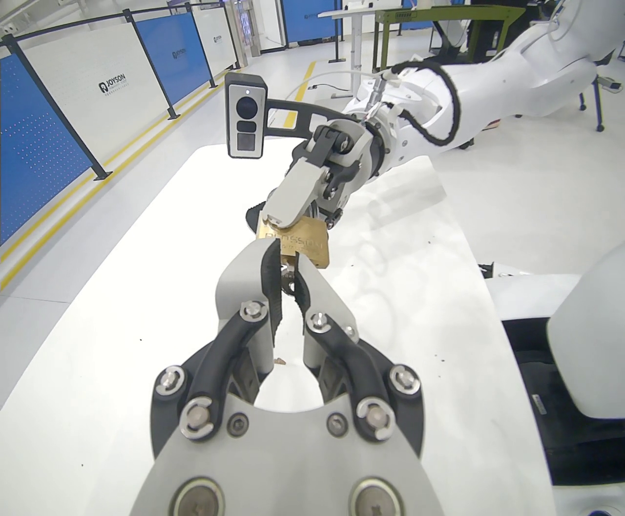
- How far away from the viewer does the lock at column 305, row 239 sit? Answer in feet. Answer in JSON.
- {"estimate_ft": 0.5}
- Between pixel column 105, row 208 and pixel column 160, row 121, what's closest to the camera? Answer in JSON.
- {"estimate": "pixel column 105, row 208"}
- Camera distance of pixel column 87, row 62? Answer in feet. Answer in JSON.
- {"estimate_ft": 6.2}
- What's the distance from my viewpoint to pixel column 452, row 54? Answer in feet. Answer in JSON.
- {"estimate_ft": 5.7}
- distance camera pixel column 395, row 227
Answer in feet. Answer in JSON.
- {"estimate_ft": 1.2}
